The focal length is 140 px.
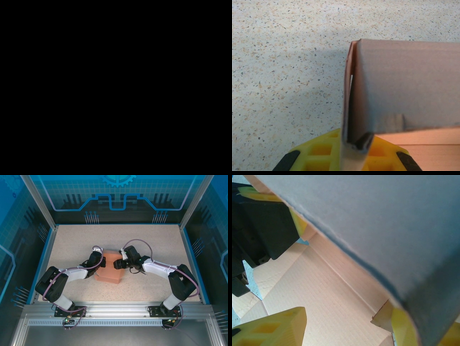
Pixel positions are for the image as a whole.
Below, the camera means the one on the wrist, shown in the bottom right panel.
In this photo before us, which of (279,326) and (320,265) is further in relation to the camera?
(320,265)

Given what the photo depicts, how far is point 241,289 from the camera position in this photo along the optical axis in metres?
0.114

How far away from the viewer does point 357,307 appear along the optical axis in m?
0.146

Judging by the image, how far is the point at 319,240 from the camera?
175 mm

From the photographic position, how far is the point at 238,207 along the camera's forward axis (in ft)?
0.337

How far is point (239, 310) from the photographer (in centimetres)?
19.8

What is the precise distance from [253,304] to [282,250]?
0.362 feet

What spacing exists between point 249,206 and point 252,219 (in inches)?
0.41

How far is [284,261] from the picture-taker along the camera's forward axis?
0.190 m

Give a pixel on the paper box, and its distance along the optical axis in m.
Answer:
[321, 296], 0.162 m

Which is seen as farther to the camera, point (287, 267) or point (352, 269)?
point (287, 267)

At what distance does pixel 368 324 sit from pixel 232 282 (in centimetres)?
12.3

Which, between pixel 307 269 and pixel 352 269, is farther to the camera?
pixel 307 269

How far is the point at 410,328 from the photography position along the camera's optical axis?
0.068 meters

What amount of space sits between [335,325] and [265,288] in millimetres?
114

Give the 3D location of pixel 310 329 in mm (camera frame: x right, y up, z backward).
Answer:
(-42, -79, -162)

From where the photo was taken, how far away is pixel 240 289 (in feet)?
0.370

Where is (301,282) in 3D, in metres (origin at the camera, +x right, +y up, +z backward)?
(-0.056, -0.026, -0.174)
